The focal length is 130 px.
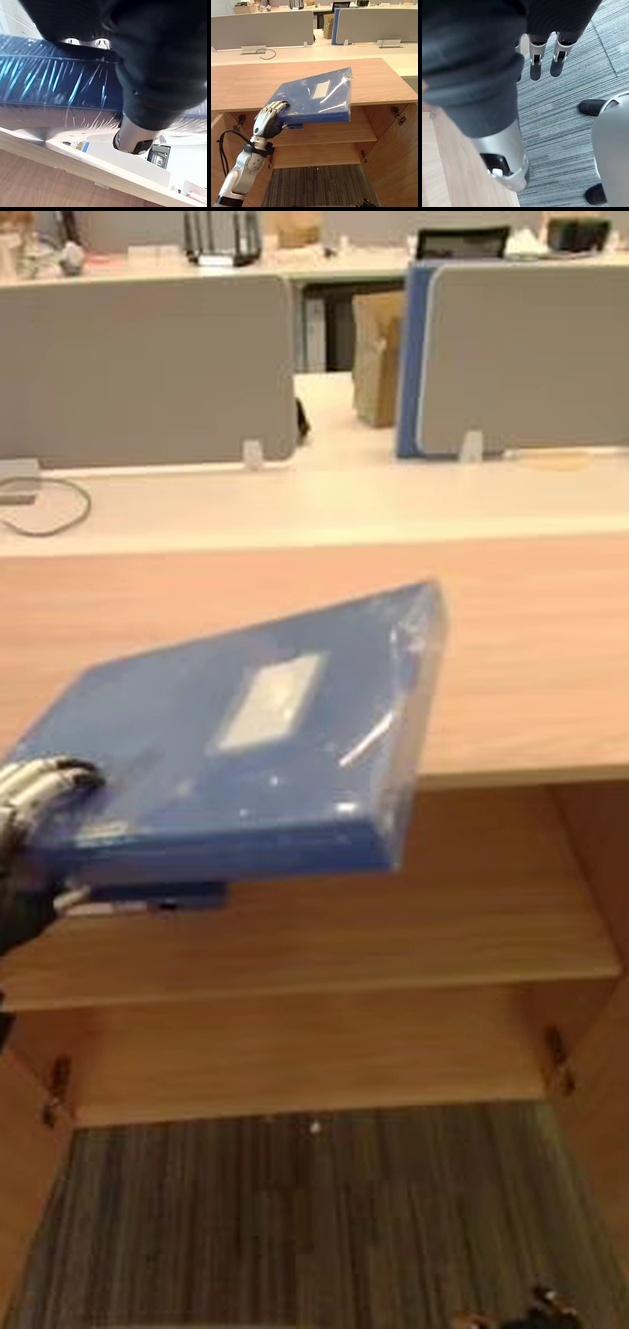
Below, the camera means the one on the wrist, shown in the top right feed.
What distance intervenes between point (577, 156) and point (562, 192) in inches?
6.89

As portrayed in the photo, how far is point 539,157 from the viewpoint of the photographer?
0.61 m

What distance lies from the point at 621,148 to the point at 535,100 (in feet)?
1.63

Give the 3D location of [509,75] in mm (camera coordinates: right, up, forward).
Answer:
(-7, 12, 57)

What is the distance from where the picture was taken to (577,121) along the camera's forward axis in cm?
57.4

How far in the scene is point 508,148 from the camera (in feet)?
0.22

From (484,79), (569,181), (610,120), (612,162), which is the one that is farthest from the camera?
(569,181)

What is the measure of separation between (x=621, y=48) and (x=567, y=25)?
0.61m

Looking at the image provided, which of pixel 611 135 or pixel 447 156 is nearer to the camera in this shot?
pixel 611 135

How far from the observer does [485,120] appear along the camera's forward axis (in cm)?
5.9

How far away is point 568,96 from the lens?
593 mm

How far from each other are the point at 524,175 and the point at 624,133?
13.7 cm

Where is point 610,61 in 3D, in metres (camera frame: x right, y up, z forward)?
(0.342, 0.171, 0.553)

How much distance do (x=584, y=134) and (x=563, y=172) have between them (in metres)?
0.19

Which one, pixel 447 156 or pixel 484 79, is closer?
pixel 484 79

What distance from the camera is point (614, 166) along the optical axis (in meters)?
0.15

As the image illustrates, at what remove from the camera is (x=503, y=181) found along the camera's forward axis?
7.8 cm

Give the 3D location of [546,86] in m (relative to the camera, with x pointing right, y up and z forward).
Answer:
(0.097, 0.080, 0.628)

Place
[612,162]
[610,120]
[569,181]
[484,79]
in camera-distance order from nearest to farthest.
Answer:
[484,79] < [612,162] < [610,120] < [569,181]

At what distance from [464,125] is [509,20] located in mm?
49

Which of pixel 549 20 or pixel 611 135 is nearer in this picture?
pixel 549 20

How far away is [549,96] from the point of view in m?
0.62

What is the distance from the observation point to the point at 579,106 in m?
0.57
